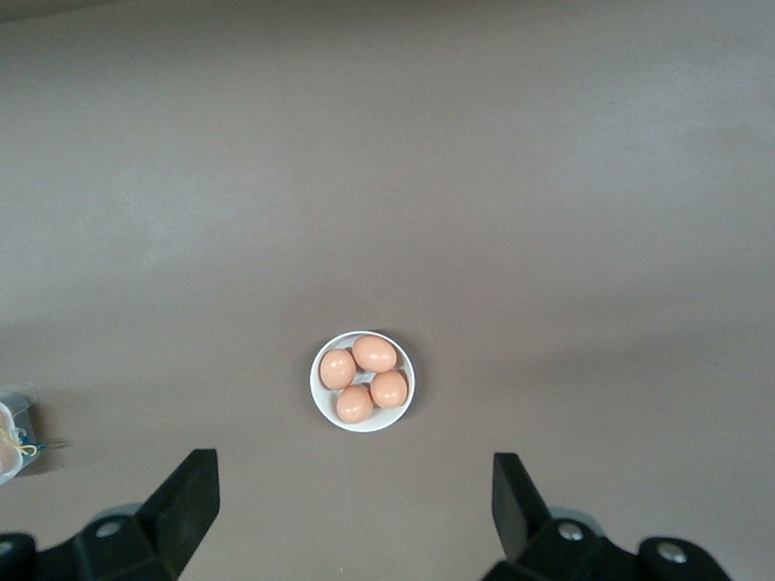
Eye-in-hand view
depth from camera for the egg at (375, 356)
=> It's about 52.7 cm away.
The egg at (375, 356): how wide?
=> I'd estimate 5.0 cm.
